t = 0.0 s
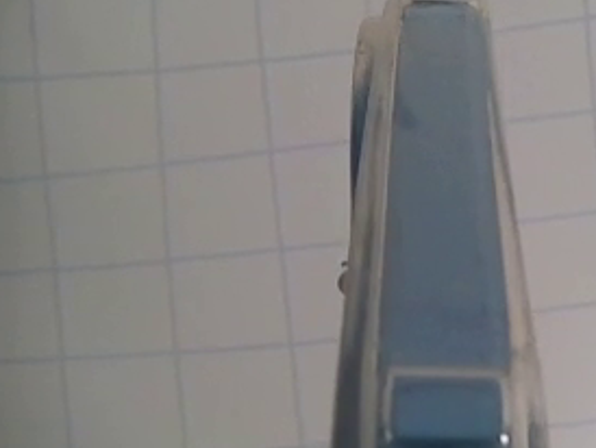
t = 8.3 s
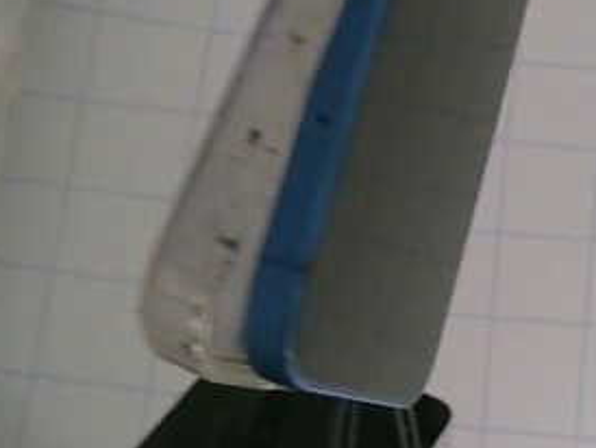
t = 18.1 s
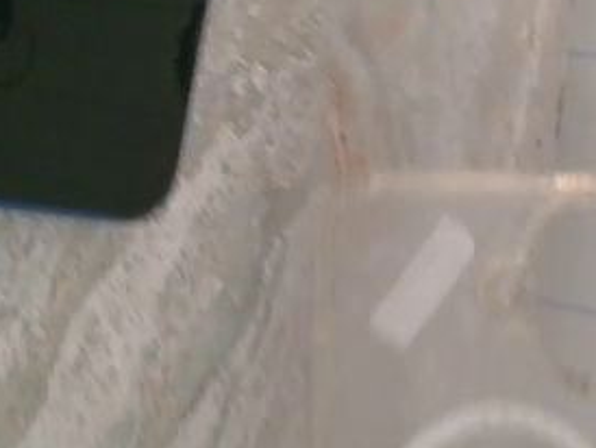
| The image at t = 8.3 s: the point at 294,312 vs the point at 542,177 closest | the point at 294,312 |
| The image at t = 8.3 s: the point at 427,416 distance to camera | 24.7 cm |
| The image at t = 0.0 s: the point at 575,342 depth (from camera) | 60.9 cm |
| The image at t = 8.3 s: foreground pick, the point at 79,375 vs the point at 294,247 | the point at 294,247 |
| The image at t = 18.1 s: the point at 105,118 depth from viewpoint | 15.0 cm |
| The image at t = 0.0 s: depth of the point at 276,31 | 64.8 cm |
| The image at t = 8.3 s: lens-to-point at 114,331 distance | 66.9 cm |
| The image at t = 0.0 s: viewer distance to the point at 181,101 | 65.8 cm |
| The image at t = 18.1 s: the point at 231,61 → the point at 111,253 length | 5.0 cm |
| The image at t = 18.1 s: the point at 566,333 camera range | 45.0 cm |
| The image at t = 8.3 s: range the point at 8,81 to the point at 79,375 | 22.1 cm |
